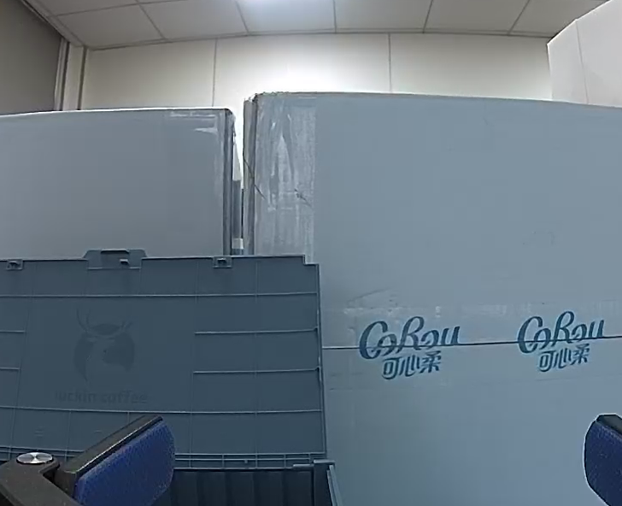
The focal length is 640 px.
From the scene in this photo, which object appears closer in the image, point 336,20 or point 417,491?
point 417,491

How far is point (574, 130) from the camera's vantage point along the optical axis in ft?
1.12

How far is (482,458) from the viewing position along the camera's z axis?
325 millimetres

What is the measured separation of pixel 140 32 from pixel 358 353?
13.288 ft

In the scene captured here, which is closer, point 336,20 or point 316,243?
point 316,243

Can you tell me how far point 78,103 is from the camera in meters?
4.04

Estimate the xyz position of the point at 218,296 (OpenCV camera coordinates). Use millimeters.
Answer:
(-44, 20, 299)

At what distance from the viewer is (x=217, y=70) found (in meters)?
4.05

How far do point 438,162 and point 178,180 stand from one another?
0.474 feet

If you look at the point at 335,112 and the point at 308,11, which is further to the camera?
the point at 308,11

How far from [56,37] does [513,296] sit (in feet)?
13.52

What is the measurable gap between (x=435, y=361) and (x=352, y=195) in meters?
0.10

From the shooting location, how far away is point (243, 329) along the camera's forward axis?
291 millimetres

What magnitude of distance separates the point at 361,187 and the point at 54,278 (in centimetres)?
16.5

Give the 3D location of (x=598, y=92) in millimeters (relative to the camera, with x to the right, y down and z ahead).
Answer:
(197, -113, 401)

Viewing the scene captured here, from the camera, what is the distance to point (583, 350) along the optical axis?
0.33m

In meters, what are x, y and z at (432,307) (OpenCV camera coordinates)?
(0.063, 0.028, 0.329)

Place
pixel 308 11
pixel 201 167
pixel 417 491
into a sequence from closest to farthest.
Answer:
pixel 417 491 → pixel 201 167 → pixel 308 11

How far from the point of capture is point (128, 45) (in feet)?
13.49

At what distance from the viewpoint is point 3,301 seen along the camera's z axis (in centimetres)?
29.5

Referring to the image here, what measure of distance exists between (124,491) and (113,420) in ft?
0.58

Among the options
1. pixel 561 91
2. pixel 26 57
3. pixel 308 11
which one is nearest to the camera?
pixel 561 91

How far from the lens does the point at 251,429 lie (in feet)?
0.88
